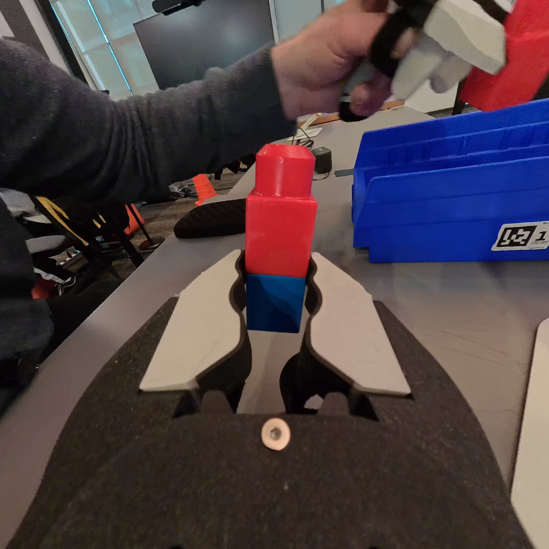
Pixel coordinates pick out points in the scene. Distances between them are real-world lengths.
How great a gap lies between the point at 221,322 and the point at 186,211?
3.012m

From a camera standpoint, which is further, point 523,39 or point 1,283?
point 1,283

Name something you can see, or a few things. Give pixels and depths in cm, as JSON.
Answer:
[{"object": "red block", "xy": [280, 228], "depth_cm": 10.6}, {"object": "blue block", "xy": [274, 303], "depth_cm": 12.5}]

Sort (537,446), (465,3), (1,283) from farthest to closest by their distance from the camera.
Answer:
1. (1,283)
2. (465,3)
3. (537,446)

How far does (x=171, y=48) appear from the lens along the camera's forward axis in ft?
9.434

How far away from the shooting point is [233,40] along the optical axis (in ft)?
8.955

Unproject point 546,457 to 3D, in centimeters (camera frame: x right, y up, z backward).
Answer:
(14.1, -9.5, -12.1)

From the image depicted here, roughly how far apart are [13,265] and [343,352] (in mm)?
356

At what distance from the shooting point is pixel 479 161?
33.2 centimetres

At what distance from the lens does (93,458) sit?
48 mm

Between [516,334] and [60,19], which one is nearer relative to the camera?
[516,334]

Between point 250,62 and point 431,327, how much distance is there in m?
0.318

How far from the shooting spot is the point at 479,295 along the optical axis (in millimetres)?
208

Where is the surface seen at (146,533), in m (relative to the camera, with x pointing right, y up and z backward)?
(-0.021, -0.042, -0.037)

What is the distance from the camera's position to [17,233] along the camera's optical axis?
0.264 metres

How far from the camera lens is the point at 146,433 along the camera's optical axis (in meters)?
0.049

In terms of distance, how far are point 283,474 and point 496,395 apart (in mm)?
179

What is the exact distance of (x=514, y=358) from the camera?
163 millimetres
